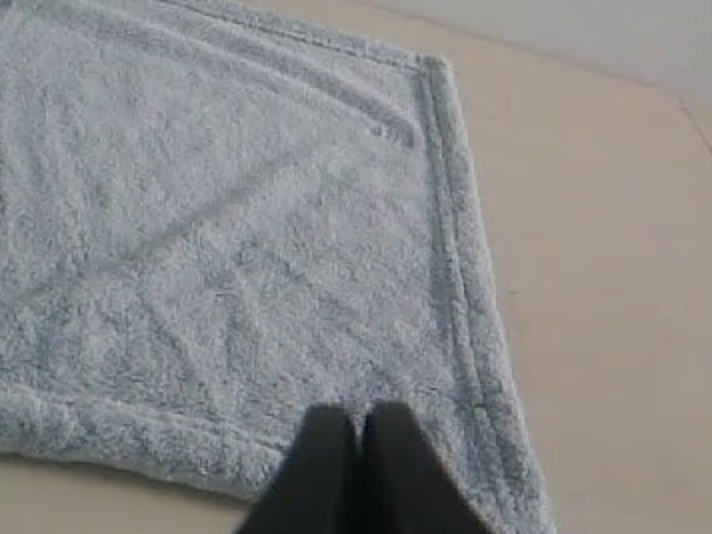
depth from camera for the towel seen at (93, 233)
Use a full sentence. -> The distance between the lens and the towel seen at (93, 233) is 39 cm.
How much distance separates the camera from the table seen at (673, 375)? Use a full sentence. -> From where the picture was taken, the table seen at (673, 375) is about 45 cm away.
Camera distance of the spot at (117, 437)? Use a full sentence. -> The distance between the camera and the spot at (117, 437) comes out to 33 cm.
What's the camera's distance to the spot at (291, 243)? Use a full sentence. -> The spot at (291, 243) lies at roughly 43 cm from the camera.
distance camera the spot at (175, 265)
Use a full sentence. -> The distance between the camera and the spot at (175, 265) comes out to 40 cm.
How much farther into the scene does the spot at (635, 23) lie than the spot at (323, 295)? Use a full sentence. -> The camera's distance to the spot at (635, 23) is greater than its distance to the spot at (323, 295) by 27 cm.
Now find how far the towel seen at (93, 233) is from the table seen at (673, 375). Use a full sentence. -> The Euclidean distance from the table seen at (673, 375) to the towel seen at (93, 233) measures 26 cm.
